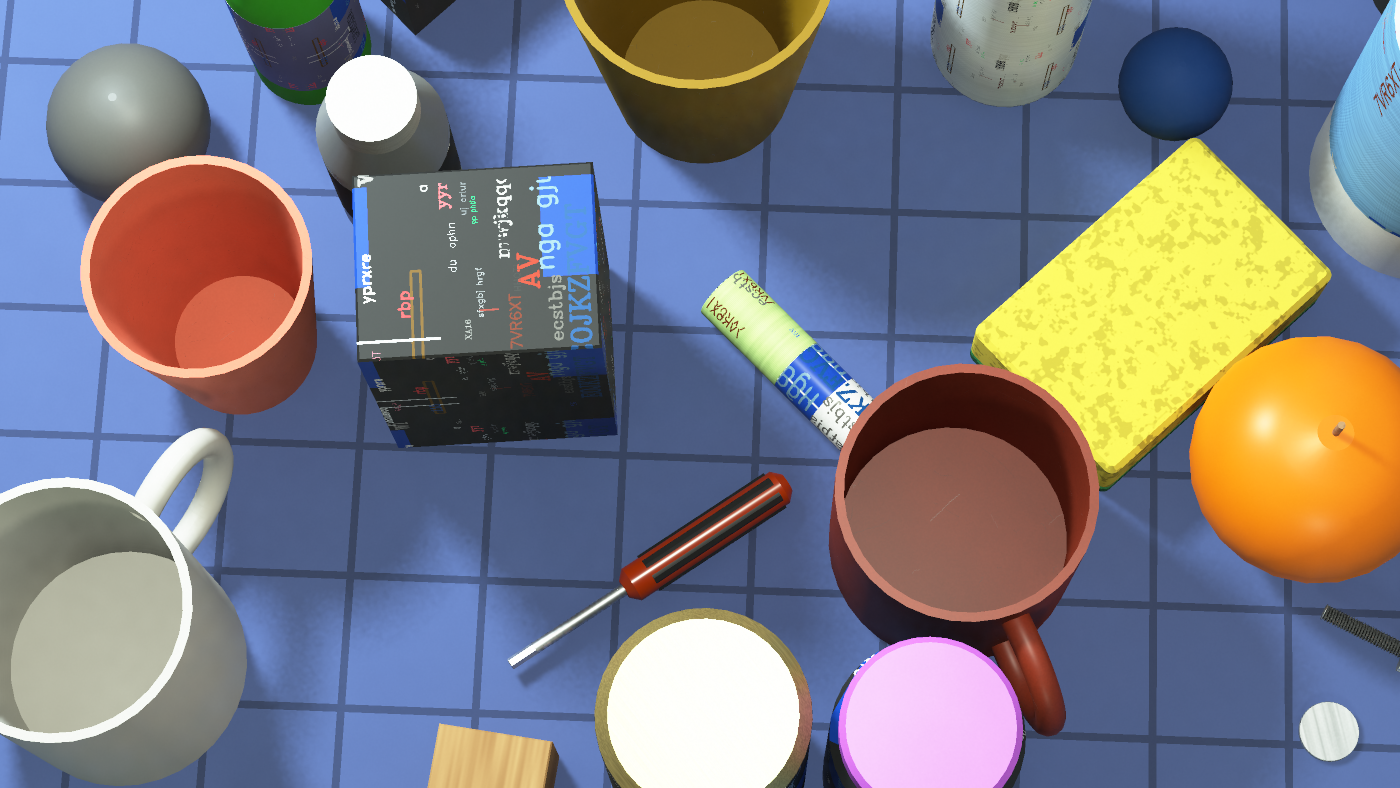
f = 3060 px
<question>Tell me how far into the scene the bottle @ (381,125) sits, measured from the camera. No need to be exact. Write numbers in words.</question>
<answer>one thousand one millimetres</answer>
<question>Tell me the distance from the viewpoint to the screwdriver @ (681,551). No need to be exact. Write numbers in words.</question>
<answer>one thousand forty-six millimetres</answer>
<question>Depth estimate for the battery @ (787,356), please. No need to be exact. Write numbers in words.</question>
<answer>one thousand fifty-five millimetres</answer>
